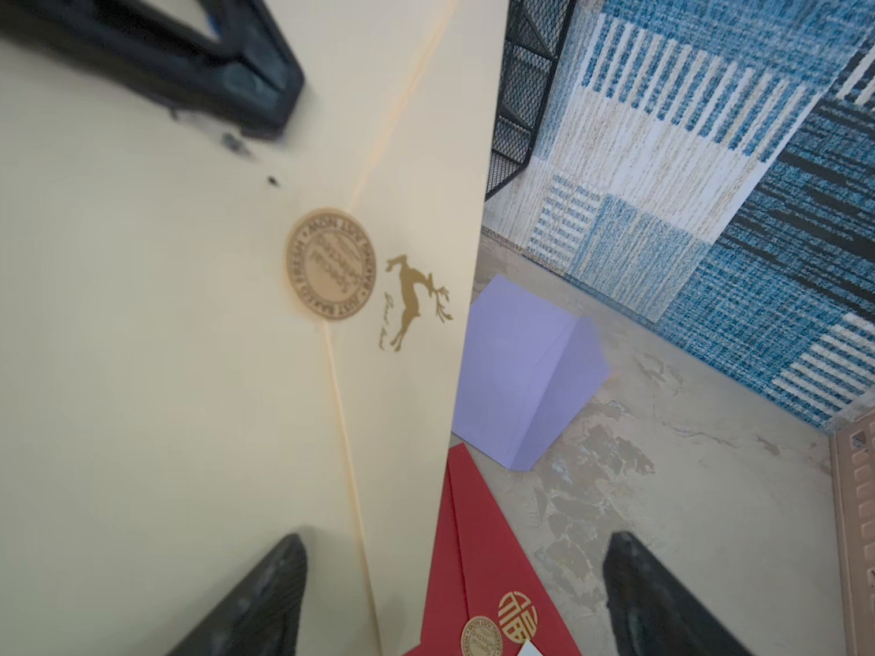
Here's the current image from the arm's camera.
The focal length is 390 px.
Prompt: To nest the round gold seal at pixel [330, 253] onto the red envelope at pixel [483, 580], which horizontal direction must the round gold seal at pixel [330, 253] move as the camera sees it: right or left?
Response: Right

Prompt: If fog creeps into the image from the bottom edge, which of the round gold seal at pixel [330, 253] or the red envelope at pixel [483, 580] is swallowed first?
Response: The red envelope

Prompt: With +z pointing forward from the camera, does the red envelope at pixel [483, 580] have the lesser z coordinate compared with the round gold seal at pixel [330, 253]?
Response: No

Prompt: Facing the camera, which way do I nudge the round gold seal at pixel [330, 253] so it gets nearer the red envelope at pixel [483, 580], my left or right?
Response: Left

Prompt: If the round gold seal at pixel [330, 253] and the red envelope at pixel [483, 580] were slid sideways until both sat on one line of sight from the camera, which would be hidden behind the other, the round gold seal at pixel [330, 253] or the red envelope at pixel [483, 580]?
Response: The red envelope

